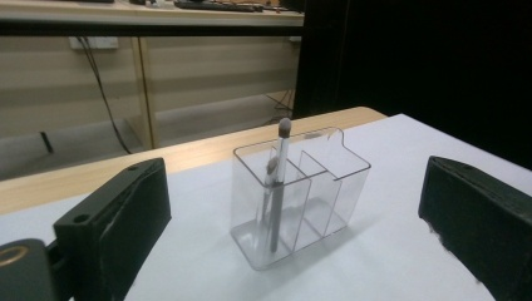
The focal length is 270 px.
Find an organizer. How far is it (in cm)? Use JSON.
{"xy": [286, 215], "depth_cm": 22.6}
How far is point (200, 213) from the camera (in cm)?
30.4
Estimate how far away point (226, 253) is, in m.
0.26
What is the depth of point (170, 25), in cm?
90.4
